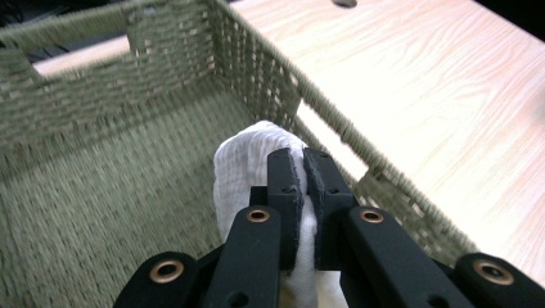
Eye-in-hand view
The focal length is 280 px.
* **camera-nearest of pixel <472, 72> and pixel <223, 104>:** Pixel <223, 104>
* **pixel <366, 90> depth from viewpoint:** 38 centimetres
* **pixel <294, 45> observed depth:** 42 centimetres
